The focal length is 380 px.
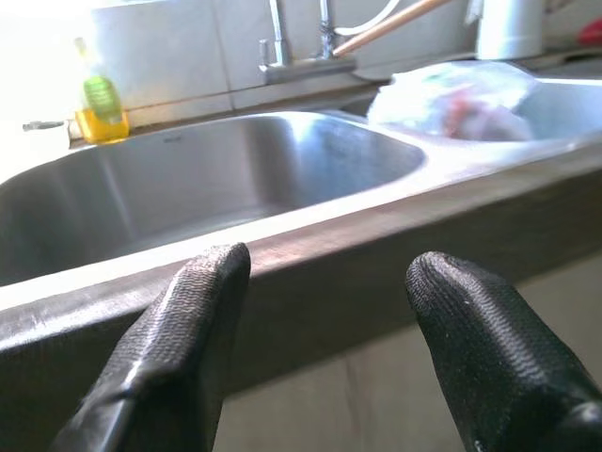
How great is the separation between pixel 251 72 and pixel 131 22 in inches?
8.16

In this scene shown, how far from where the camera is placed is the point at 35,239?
1.591 feet

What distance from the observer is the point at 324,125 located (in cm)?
58.1

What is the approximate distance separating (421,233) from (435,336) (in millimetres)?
138

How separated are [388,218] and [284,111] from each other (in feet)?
1.535

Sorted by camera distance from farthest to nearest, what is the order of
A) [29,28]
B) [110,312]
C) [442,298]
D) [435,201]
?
[29,28], [435,201], [110,312], [442,298]

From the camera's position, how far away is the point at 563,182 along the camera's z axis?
0.246m

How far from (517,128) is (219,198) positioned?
0.482 meters

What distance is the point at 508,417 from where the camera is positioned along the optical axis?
2.36 inches

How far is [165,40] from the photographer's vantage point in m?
0.634

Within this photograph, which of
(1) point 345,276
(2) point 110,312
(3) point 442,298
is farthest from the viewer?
(1) point 345,276

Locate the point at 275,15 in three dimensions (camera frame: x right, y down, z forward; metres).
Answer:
(-0.045, -0.319, 0.581)

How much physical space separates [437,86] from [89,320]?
0.408 m

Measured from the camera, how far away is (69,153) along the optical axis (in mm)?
568

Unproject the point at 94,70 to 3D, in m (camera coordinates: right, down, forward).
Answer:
(-0.316, -0.233, 0.574)

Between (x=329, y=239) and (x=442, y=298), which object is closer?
(x=442, y=298)

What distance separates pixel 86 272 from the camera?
218 mm

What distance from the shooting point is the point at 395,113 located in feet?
1.473

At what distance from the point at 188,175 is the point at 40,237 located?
244mm

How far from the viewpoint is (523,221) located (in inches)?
9.61

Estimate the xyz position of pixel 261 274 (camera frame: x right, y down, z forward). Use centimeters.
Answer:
(-2.2, 2.5, 19.1)

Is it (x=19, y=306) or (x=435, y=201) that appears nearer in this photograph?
(x=19, y=306)

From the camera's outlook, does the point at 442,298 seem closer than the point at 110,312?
Yes
